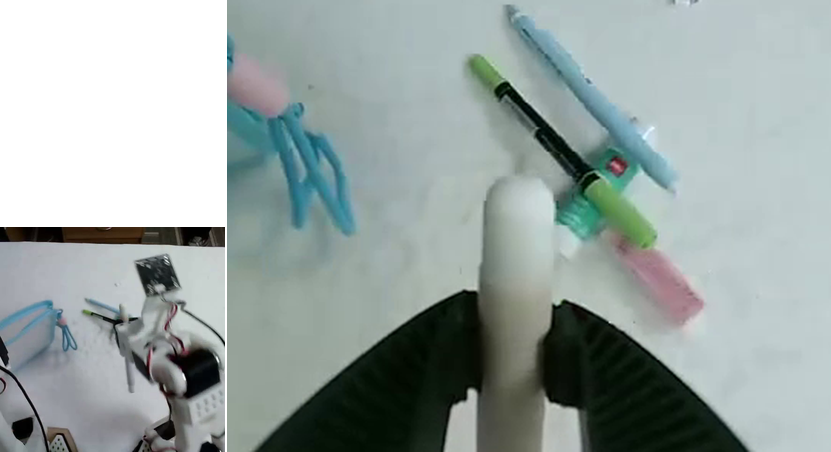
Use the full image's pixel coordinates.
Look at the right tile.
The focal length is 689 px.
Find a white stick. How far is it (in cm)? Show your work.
Location: (513, 394)
Endpoints: (482, 384), (541, 386)
Apparent size = sqrt((541 - 482)**2 + (386 - 384)**2) = 59 px
Physical size ~ 1.2 cm
Distance from the camera = focal length * physical size / apparent size = 689 * 1.2 / 59 = 14.0 cm
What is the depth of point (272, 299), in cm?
34.3
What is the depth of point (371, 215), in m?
0.354
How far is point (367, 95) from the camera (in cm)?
37.2
